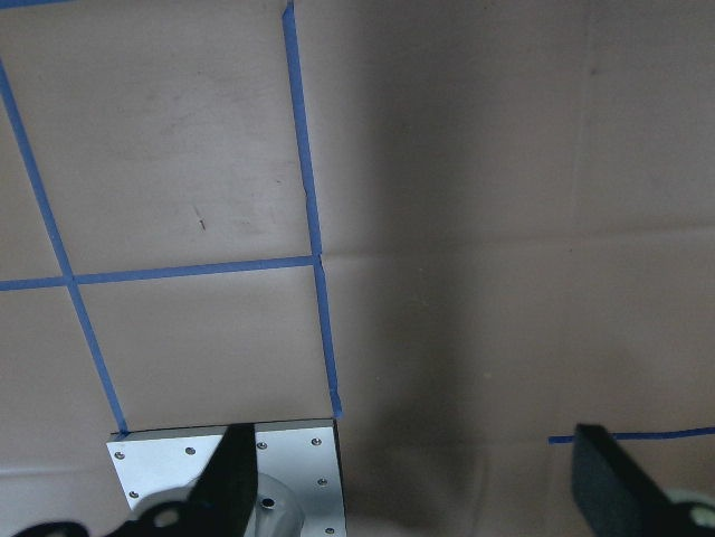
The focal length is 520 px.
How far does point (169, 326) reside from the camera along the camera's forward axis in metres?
0.533

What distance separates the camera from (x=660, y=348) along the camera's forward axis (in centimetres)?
54.6

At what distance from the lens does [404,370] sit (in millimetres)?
558

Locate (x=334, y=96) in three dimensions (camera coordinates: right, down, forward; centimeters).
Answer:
(-2.7, -14.3, 43.9)

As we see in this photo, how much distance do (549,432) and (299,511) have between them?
11.67 inches

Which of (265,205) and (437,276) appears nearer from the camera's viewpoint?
(265,205)

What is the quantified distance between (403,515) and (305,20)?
1.841ft

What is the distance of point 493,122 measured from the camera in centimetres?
44.9

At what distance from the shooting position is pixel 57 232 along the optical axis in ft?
1.600

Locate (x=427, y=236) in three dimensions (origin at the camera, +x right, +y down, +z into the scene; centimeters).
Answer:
(5.7, -2.9, 49.3)

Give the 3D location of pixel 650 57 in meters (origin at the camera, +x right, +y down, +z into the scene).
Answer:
(0.233, -0.172, 0.427)

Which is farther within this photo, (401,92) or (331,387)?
(331,387)

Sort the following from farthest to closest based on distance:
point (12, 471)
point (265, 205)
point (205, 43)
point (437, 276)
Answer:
point (12, 471), point (437, 276), point (265, 205), point (205, 43)

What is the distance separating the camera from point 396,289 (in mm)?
517

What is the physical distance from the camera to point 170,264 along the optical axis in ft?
1.650

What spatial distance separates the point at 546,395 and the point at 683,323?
15.6 centimetres

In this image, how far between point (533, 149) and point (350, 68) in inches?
6.82

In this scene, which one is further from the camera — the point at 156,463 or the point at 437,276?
the point at 156,463

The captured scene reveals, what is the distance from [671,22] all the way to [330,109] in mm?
284

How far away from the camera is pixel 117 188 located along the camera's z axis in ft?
1.539

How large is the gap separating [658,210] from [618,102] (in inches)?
4.43

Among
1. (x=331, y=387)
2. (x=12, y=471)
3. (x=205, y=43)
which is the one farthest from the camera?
(x=12, y=471)

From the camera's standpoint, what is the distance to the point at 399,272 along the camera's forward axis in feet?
1.670
